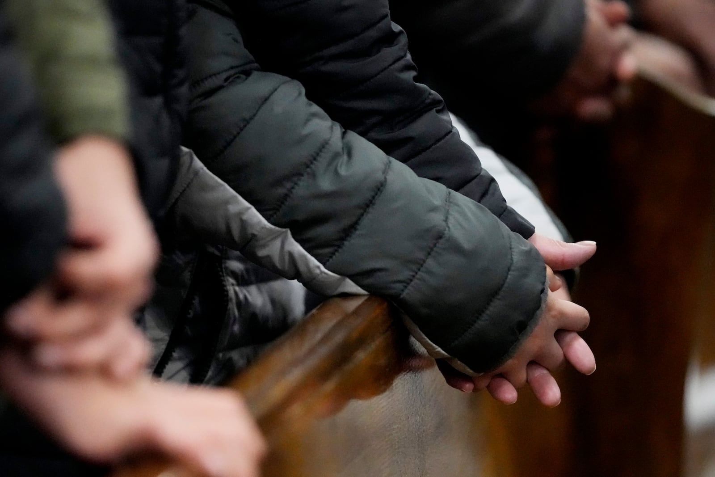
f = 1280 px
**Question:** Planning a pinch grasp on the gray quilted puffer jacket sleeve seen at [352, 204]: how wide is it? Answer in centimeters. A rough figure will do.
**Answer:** 14 cm or so.

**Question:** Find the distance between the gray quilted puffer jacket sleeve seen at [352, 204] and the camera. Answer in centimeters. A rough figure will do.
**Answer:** That's 113 cm.

